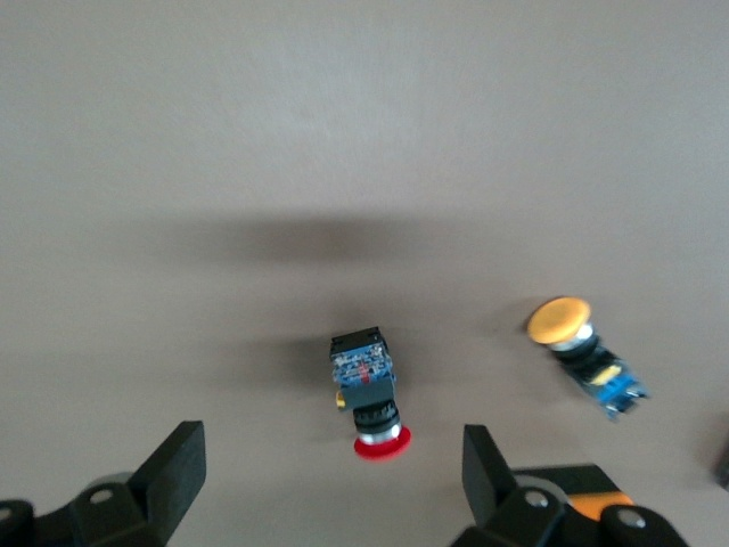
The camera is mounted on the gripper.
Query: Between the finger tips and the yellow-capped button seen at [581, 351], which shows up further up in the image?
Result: the yellow-capped button seen at [581, 351]
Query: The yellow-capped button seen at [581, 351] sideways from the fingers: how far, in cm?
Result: 14.5 centimetres right
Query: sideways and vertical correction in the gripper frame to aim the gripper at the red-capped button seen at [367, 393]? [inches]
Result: 0.5 inches right, 1.0 inches down
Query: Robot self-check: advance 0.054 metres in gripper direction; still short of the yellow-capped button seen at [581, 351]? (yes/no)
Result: yes
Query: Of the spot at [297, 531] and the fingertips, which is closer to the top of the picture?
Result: the fingertips
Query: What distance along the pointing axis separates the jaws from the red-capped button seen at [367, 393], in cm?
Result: 10.6 centimetres
